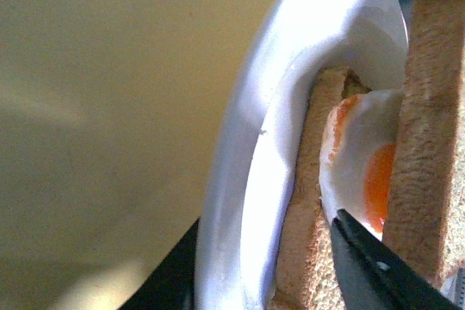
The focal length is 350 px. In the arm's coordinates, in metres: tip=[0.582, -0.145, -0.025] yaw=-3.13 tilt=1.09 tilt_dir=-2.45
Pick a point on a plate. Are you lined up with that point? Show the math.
Plate: pixel (337, 13)
Spot straight below the gripper: (191, 210)
Error right in the picture ~ 0.032 m
Error up in the picture ~ 0.075 m
Picture right, in the arm's axes = (cos(yaw), sin(yaw)) = (cos(-3.13), sin(-3.13)) = (-1.000, -0.012)
Picture up, in the arm's axes = (-sin(yaw), cos(yaw)) = (0.012, -1.000)
Move = error right * picture right + error up * picture up = 0.032 * (-1.000, -0.012) + 0.075 * (0.012, -1.000) = (-0.031, -0.075) m
Target = tip + move = (0.582, -0.145) + (-0.031, -0.075) = (0.551, -0.220) m
Length of the move = sqrt((-0.031)**2 + (-0.075)**2) = 0.081 m
Lined up (within 0.02 m)? 0.081 >= 0.02, so no
